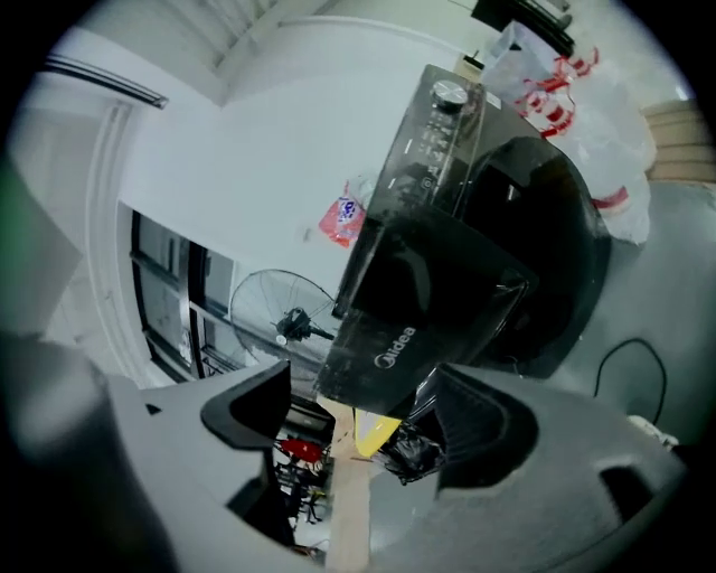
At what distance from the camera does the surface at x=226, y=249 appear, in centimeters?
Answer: 108.3 cm
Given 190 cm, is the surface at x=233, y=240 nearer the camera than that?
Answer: yes
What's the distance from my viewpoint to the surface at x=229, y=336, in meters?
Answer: 1.768 m
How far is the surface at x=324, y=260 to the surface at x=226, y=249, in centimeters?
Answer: 79.8 cm
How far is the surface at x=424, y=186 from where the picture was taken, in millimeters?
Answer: 245 mm
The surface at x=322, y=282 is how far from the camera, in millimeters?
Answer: 1137 mm
